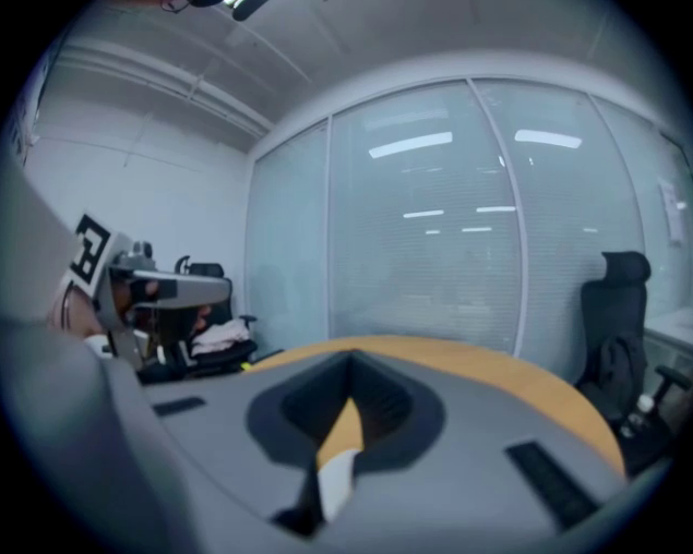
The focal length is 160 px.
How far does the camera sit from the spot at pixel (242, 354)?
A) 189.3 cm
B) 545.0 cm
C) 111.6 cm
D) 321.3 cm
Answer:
C)
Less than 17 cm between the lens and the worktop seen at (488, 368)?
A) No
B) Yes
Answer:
A)
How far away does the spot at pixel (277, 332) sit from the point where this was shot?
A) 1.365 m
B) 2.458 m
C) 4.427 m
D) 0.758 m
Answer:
A)
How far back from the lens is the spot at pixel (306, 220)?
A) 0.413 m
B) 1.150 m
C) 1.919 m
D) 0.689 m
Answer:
B)
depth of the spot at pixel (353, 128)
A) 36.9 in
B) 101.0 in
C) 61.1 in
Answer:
A)
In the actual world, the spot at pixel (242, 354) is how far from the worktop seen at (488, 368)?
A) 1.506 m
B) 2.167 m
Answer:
A)
